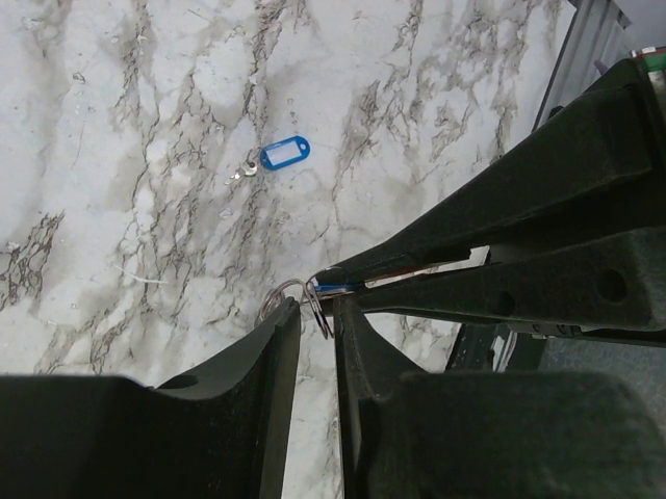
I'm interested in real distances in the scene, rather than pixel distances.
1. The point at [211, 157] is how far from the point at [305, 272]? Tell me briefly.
12.7 cm
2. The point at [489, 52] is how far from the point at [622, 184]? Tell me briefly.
46.3 cm
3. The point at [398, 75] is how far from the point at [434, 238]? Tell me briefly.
34.5 cm
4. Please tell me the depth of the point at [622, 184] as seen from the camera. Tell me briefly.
Depth: 9.4 cm.
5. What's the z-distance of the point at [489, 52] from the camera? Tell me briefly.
I'd say 48.2 cm.
